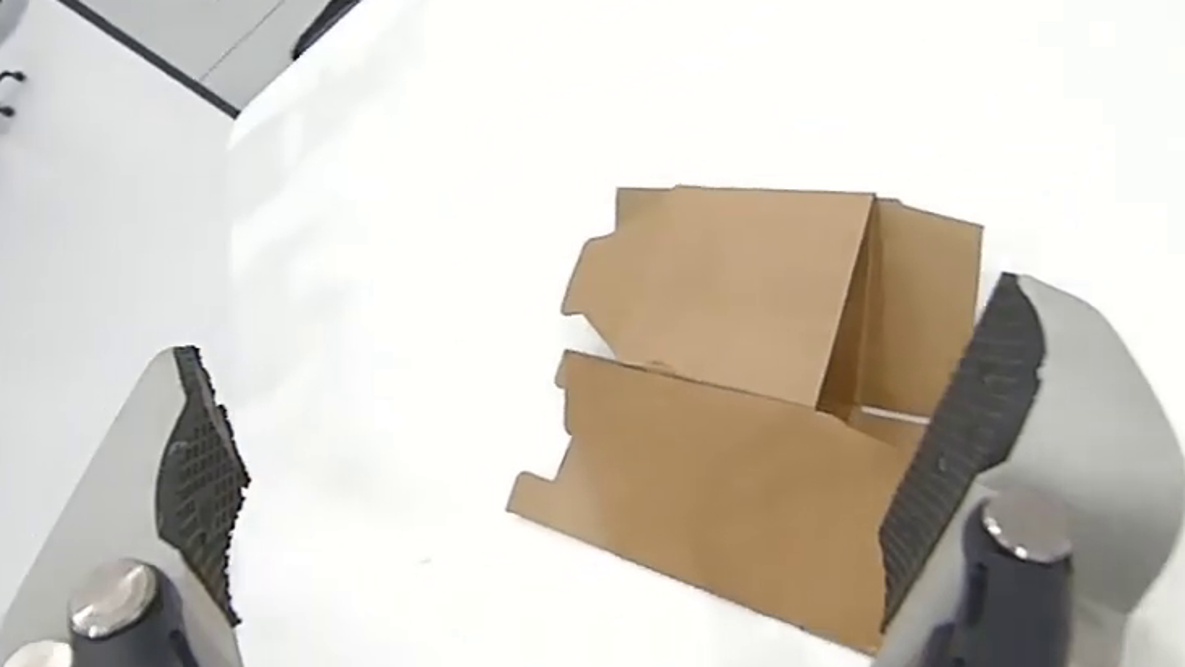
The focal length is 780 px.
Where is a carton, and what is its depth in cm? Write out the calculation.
Position in the image: (782, 334)
Endpoints: (688, 581), (804, 194)
Span in pixels = sqrt((804 - 688)**2 + (581 - 194)**2) = 404 px
Real span ~ 14.8 cm
Depth = focal length * real span / span in pixels = 780 * 14.8 / 404 = 28.6 cm
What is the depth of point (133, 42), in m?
0.949
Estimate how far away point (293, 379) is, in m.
0.483
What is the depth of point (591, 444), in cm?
32.3
